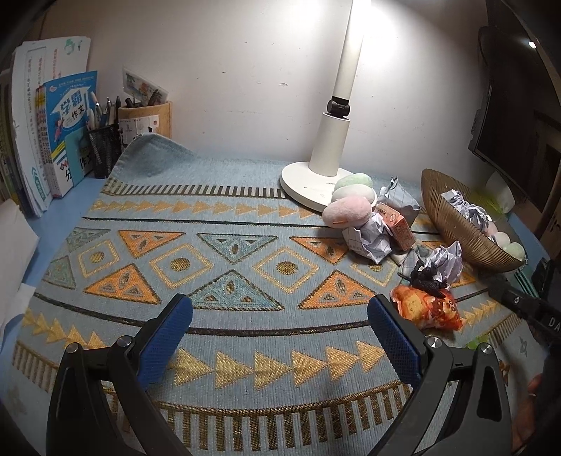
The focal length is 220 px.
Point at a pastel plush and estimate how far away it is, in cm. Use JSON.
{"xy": [345, 207], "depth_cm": 21.4}
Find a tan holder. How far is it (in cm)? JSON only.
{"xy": [147, 118], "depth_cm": 24.3}
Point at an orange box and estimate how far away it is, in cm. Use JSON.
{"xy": [396, 225], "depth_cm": 20.7}
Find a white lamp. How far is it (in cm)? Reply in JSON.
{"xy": [329, 140], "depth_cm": 30.4}
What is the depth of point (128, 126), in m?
0.24
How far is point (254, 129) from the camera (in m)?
0.35
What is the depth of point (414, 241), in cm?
21.4
